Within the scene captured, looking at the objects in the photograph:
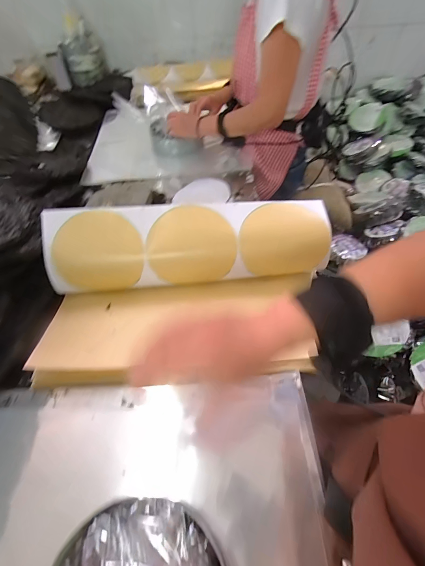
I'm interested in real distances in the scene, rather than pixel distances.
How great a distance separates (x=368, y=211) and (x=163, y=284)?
34.43 inches

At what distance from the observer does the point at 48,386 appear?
1.381 feet

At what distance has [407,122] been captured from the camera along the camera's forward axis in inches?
58.25

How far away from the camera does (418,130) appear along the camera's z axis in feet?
4.82

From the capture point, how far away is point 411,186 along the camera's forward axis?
1061mm

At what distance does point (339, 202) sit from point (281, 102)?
463 mm

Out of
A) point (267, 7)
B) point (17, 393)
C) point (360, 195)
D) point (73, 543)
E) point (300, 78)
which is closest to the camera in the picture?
point (73, 543)

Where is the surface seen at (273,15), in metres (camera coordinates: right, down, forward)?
(0.135, -0.593, 0.628)

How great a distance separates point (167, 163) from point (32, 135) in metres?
0.40

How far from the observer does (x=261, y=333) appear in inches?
11.15

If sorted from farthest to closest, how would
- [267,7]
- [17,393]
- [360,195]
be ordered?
1. [360,195]
2. [267,7]
3. [17,393]

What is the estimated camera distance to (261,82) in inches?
25.67

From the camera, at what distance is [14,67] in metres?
1.51

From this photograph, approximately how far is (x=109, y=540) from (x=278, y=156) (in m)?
0.90

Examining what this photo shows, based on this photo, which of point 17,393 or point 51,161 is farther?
point 51,161

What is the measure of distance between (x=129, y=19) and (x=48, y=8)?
0.38m

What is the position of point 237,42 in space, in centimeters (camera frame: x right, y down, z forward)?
(6.2, -58.6, 68.9)

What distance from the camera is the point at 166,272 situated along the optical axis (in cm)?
51.8

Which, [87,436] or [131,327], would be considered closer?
[131,327]

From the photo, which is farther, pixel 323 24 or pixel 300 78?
pixel 300 78

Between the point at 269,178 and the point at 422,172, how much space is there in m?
0.90

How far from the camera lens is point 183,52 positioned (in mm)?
1519

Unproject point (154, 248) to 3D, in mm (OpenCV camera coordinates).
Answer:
(-102, -62, 501)
